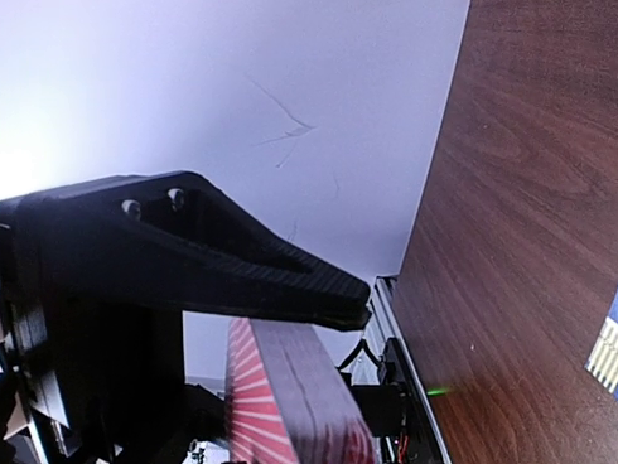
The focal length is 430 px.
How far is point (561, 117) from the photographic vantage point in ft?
0.85

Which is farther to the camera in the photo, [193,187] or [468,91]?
[468,91]

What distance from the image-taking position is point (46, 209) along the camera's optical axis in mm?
90

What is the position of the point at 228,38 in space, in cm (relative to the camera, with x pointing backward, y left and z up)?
(-46.0, 9.4, 22.6)

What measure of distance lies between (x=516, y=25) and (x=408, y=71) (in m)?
0.17

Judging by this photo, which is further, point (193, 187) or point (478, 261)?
point (478, 261)

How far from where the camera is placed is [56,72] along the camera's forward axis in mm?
457

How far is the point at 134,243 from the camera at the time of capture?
0.302 ft

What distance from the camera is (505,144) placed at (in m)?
0.33

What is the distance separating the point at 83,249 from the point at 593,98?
0.939 feet

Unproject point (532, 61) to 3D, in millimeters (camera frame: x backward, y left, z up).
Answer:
(-293, -177, 140)

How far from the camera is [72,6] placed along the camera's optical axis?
1.373 ft

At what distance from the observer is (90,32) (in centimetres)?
43.7

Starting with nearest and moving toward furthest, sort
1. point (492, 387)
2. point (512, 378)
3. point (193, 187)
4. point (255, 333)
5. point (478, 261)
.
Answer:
point (255, 333) < point (193, 187) < point (512, 378) < point (492, 387) < point (478, 261)

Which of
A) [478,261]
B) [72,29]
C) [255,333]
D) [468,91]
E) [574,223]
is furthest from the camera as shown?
[72,29]

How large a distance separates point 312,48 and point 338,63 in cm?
3.6

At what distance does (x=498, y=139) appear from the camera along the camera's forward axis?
1.126 ft

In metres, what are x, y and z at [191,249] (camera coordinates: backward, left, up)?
(-0.096, 0.027, -0.004)

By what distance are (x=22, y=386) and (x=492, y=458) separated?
0.33 metres

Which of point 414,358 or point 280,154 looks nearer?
point 414,358

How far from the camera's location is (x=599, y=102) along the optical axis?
220 mm

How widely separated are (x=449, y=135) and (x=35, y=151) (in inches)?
20.97

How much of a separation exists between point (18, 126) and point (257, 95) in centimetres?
33.7
